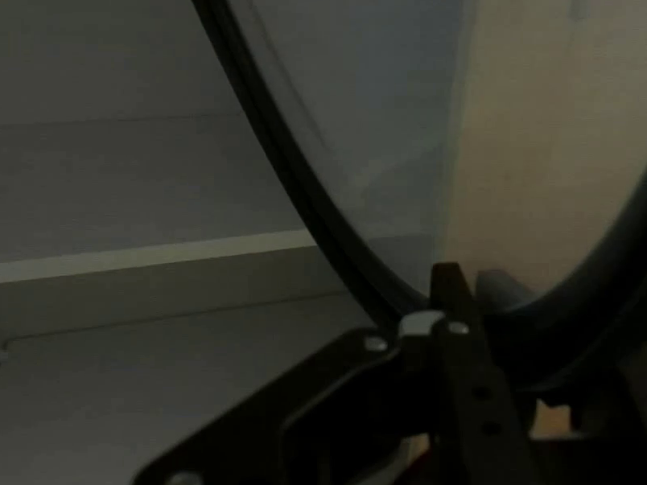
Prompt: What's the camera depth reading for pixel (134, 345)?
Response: About 69.5 centimeters.

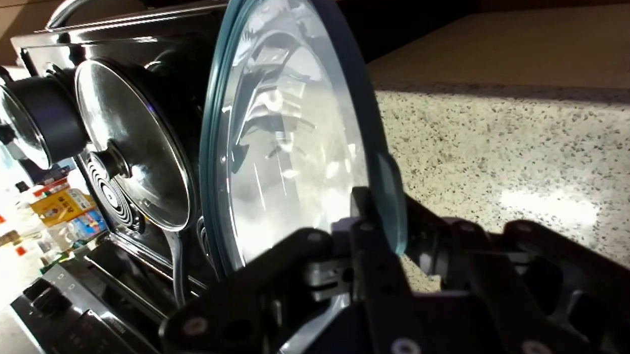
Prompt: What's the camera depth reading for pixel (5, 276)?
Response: About 118.3 centimeters.

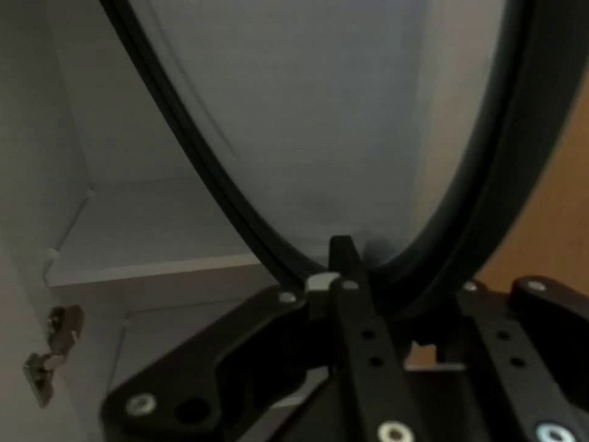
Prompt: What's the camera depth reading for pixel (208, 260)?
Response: About 50.5 centimeters.

